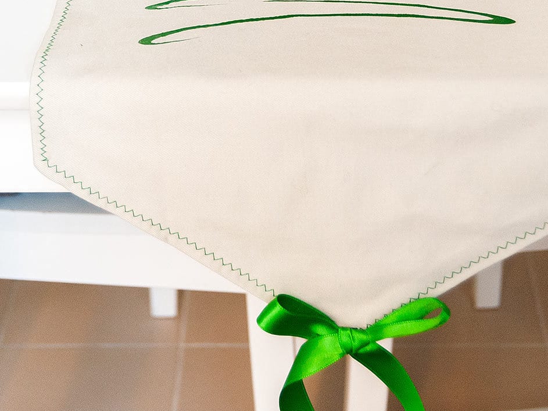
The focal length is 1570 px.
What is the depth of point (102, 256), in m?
1.092
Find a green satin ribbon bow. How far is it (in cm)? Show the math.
Position in the image: (335, 350)
Edges: (292, 368), (447, 319)
Size in pixels = sqrt((447 - 292)^2 + (368 - 319)^2) = 163 px
Real size ≈ 9.9 cm
Depth = focal length * real size / size in pixels = 1570 * 9.9 / 163 = 95.4 cm
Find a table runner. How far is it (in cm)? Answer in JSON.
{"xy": [346, 35], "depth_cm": 91.1}
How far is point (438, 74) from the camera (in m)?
0.882
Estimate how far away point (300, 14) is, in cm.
92.8
